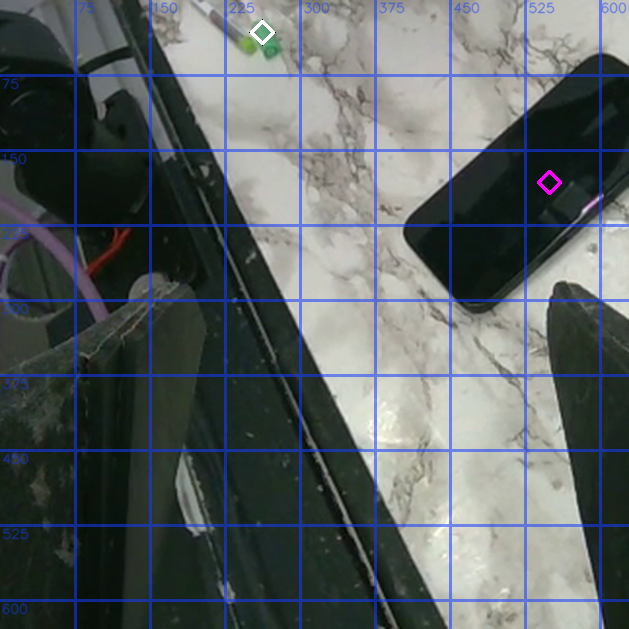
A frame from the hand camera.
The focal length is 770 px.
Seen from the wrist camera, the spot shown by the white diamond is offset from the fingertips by 9 centimeters to the left.
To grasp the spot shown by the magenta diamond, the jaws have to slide right.
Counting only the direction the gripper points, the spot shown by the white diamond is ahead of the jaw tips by 35 centimeters.
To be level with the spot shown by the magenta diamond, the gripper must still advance 17 centimeters.
